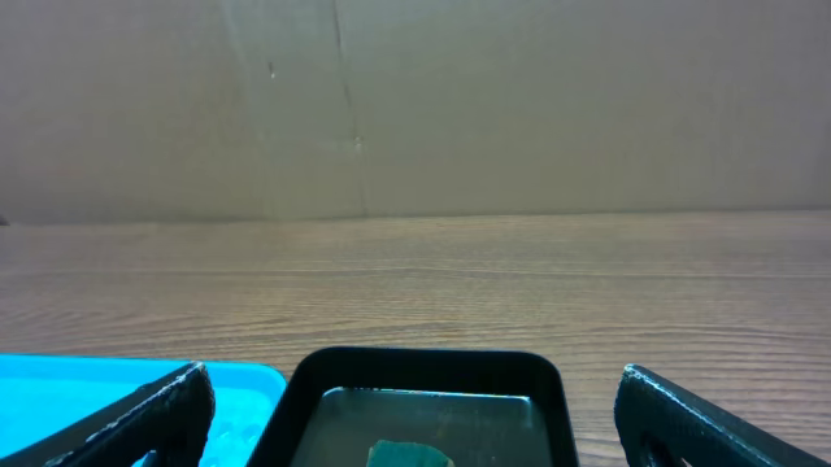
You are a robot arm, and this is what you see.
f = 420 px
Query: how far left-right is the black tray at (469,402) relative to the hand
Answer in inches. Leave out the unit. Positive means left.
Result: -1.7
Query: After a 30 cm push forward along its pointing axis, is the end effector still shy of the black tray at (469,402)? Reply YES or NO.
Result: NO.
